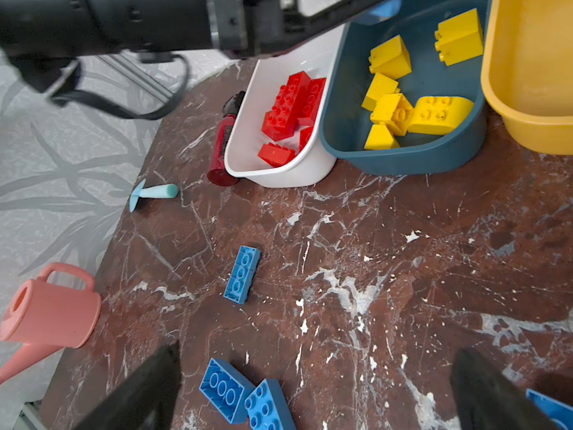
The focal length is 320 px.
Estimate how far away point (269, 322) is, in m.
0.360
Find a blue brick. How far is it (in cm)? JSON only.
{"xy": [227, 386], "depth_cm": 33.0}
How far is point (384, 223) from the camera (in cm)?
32.5
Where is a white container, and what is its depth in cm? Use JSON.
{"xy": [240, 158], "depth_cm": 44.8}
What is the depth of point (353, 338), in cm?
29.5
